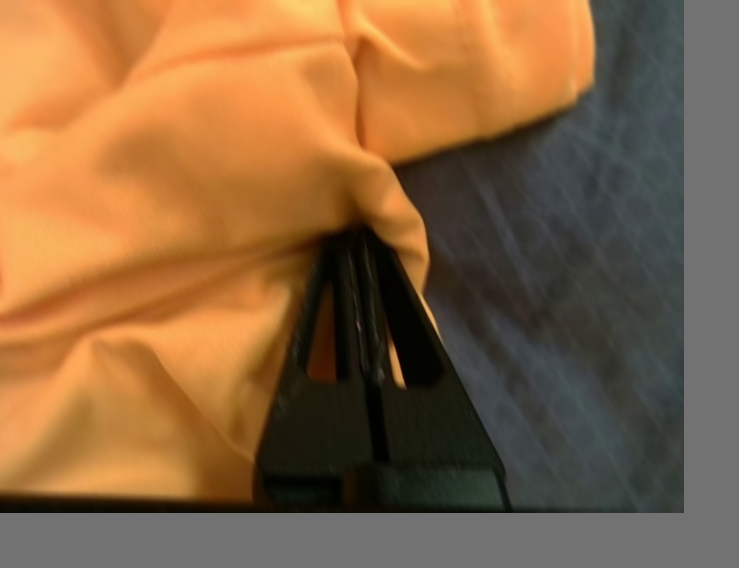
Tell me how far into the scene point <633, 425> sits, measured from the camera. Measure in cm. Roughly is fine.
Somewhere near 11 centimetres.
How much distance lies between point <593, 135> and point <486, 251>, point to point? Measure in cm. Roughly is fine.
Somewhere around 4 centimetres.
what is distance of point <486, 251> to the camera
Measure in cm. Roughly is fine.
I'd say 11 centimetres.
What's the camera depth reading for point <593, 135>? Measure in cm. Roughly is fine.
Roughly 11 centimetres from the viewpoint.
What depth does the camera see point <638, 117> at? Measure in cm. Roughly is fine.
Around 11 centimetres.
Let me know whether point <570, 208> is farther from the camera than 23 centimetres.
no
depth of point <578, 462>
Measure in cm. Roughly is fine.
11 centimetres, roughly.
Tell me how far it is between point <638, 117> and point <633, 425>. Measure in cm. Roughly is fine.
~7 centimetres
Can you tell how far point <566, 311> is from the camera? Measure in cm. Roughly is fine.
It's 11 centimetres away.
